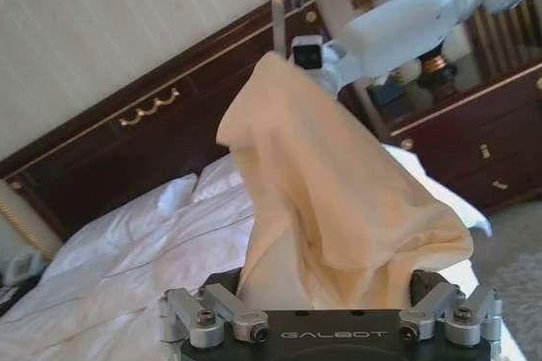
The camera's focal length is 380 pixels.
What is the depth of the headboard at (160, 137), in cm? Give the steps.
Actual size ≈ 52.1 cm
Edge pixels: (129, 85), (182, 174)
Apparent size = √((182 - 129)² + (174 - 85)²) = 104 px
Distance from the camera = focal length · actual size / apparent size = 380 · 52.1 / 104 = 190.4 cm
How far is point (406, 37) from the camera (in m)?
0.605
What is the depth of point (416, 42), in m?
0.615
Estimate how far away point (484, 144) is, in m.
1.501
